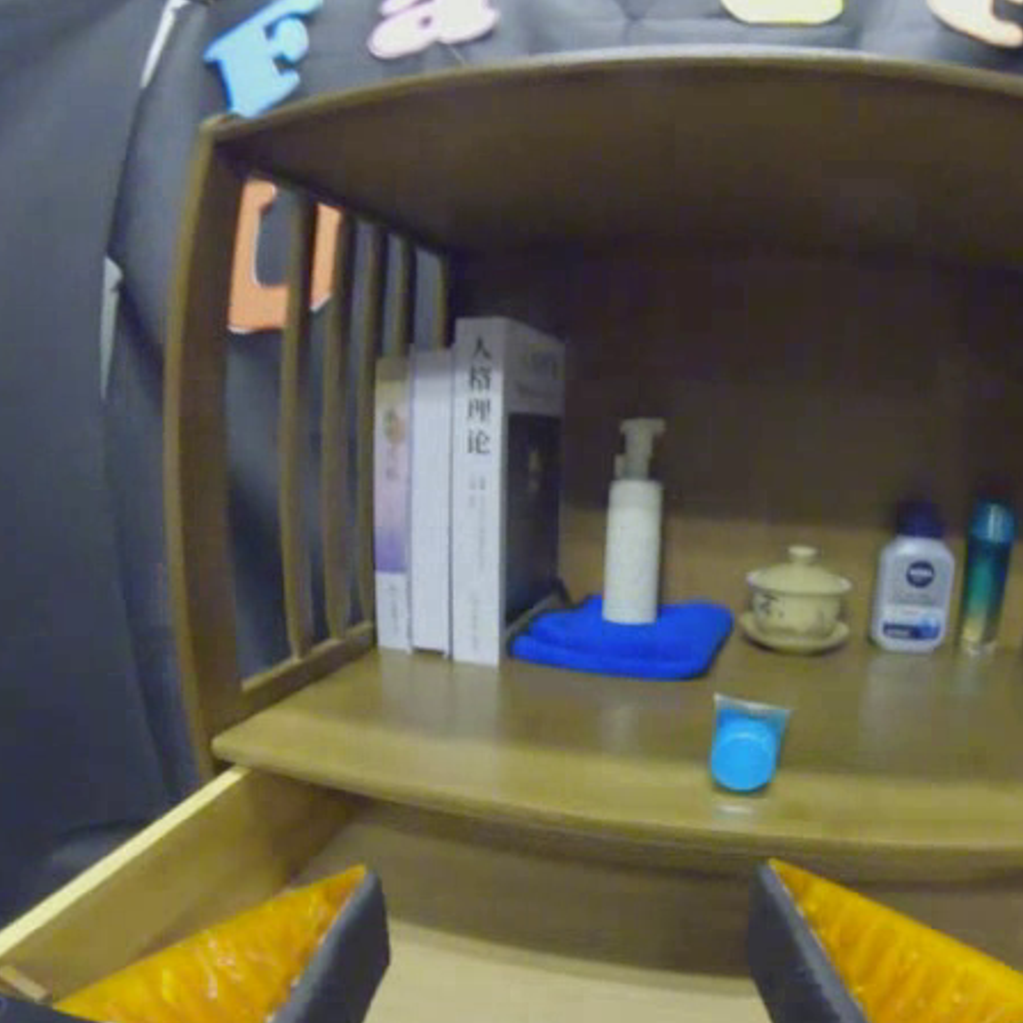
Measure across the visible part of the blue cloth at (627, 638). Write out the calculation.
Real size: about 14.2 cm
Edges: (521, 634), (722, 642)
Apparent size = sqrt((722 - 521)^2 + (642 - 634)^2) = 201 px
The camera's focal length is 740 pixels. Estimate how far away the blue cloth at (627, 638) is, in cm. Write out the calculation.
Depth = focal length * real size / apparent size = 740 * 14.2 / 201 = 52.3 cm
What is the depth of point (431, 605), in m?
0.512
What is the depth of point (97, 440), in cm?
98.1
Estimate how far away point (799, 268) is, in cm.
53.6
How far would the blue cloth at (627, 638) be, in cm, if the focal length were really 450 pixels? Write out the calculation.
Depth = focal length * real size / apparent size = 450 * 14.2 / 201 = 31.8 cm
